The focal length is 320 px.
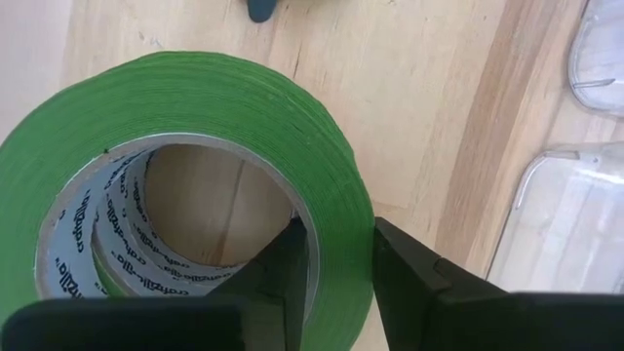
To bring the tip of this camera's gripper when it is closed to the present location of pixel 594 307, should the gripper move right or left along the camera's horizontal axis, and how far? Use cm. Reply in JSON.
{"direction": "right", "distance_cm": 2.1}

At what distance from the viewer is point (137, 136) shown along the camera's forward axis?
0.086 meters

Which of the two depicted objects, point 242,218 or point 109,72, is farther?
point 242,218

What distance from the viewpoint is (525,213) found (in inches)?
7.24

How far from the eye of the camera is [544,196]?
7.23 inches

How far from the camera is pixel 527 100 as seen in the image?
174 millimetres

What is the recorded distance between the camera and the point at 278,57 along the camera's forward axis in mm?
157

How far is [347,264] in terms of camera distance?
0.097 metres

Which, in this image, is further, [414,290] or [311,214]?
[311,214]

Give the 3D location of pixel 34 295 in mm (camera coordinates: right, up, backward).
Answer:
(-80, -34, -91)

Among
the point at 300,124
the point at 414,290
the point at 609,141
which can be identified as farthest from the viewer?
the point at 609,141

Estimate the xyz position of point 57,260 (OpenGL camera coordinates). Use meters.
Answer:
(-0.074, -0.024, -0.092)

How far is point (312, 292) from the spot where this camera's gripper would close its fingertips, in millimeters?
23

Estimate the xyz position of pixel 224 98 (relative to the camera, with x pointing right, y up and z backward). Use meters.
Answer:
(-0.023, 0.022, -0.086)

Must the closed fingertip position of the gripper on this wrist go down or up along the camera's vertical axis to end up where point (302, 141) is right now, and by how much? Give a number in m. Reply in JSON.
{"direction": "up", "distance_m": 0.029}

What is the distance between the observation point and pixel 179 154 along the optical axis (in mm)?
159

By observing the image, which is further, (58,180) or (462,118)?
(462,118)

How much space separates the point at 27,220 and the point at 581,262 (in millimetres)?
271

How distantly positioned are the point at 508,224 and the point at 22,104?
26.1 cm

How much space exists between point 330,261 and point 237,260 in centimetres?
8.8

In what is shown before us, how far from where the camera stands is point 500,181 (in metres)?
0.180

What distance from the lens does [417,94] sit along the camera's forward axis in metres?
0.167

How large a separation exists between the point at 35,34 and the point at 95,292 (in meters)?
0.125

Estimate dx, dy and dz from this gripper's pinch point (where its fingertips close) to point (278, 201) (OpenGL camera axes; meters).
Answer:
(-0.027, 0.006, -0.058)

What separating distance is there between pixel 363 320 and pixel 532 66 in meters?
0.165

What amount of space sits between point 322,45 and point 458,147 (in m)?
0.092

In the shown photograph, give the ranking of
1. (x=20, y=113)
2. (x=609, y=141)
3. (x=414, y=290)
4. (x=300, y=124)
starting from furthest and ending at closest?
1. (x=609, y=141)
2. (x=20, y=113)
3. (x=300, y=124)
4. (x=414, y=290)
